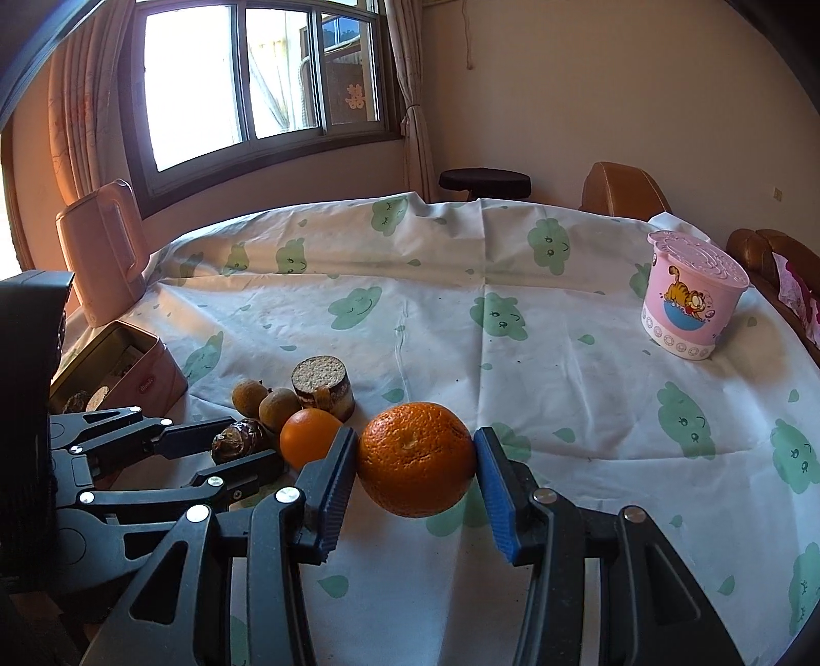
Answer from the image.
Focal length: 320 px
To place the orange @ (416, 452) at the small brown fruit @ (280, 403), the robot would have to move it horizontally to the left in the image.
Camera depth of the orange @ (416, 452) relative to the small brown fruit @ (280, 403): closer.
